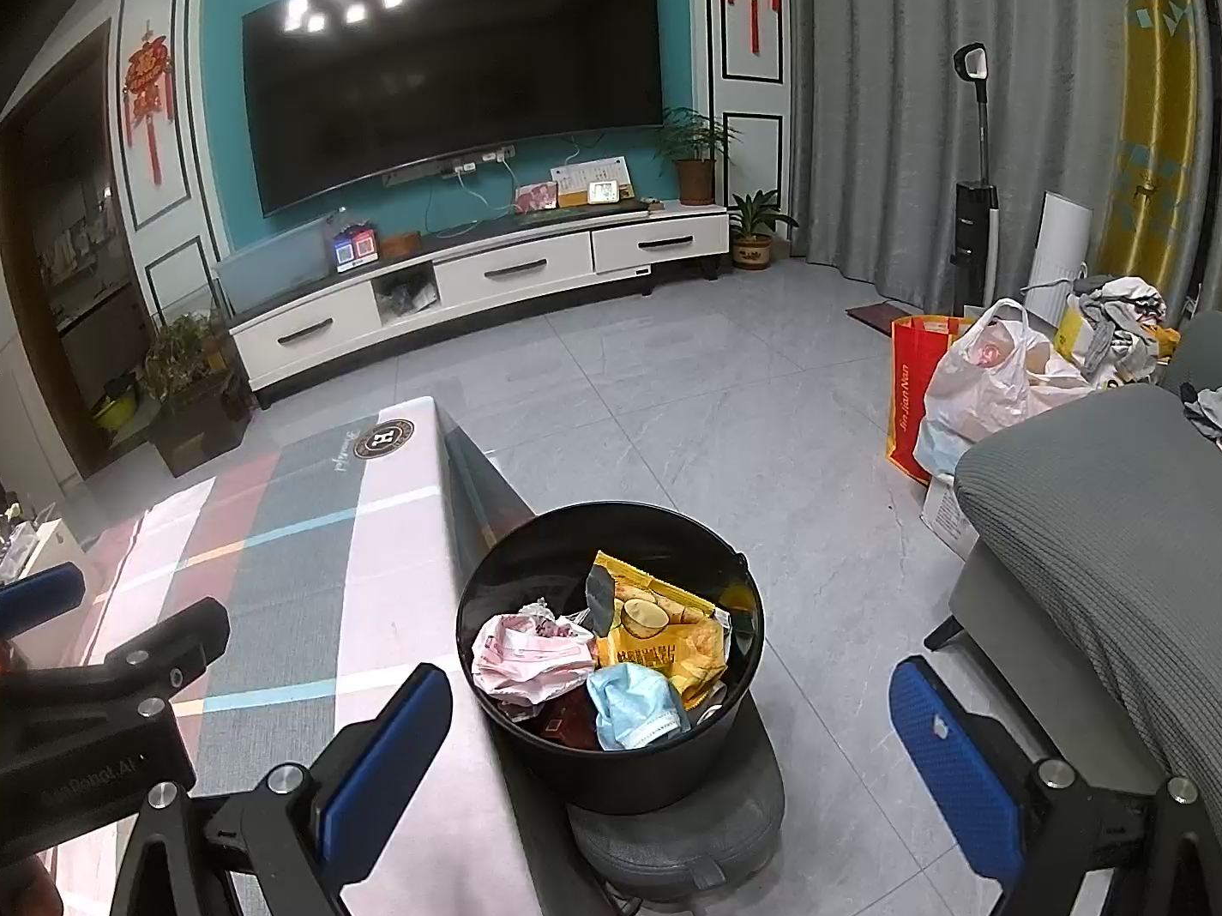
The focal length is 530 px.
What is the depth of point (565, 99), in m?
1.550
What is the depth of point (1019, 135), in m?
1.102
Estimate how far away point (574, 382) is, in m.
1.486
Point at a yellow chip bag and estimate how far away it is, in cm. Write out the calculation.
Position in the image: (647, 621)
Opposite edges: (587, 600), (724, 667)
Apparent span = sqrt((724 - 587)**2 + (667 - 600)**2) = 153 px
True span ~ 11.5 cm
Depth = focal length * true span / apparent span = 530 * 11.5 / 153 = 39.8 cm
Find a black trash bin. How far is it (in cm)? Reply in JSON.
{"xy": [542, 558], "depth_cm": 43.7}
